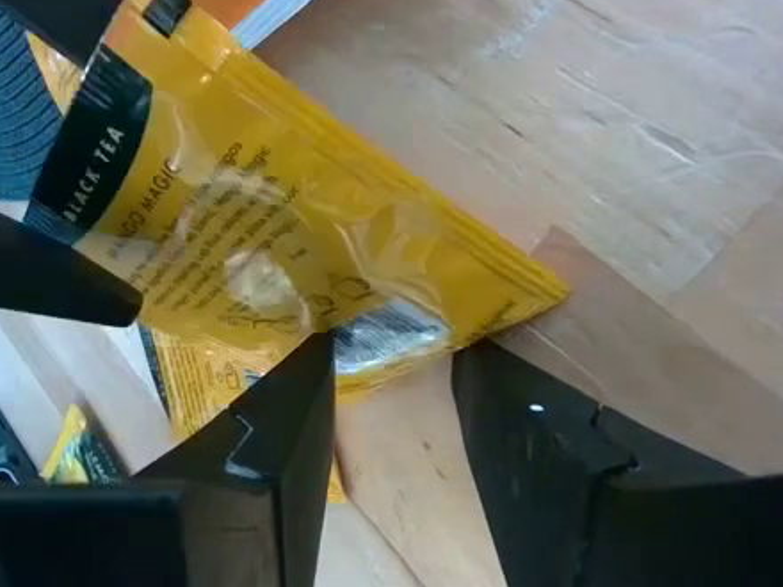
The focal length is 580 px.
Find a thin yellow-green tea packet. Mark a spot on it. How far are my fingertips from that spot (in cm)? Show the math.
Where the fingertips would meet: at (408, 363), depth ≈ 10.9 cm
Thin yellow-green tea packet: at (278, 239), depth ≈ 9.0 cm
Forward = object depth - fingertip depth = 9.0 - 10.9 = -1.9 cm
Right of the fingertips ≈ -2.2 cm
Down from the fingertips ≈ -2.3 cm
Total distance = sqrt(forward^2 + right^2 + down^2) = sqrt((-1.9)^2 + (-2.2)^2 + (-2.3)^2) = 3.7 cm
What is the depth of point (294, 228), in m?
0.09
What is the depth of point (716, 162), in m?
0.07
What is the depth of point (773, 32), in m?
0.07
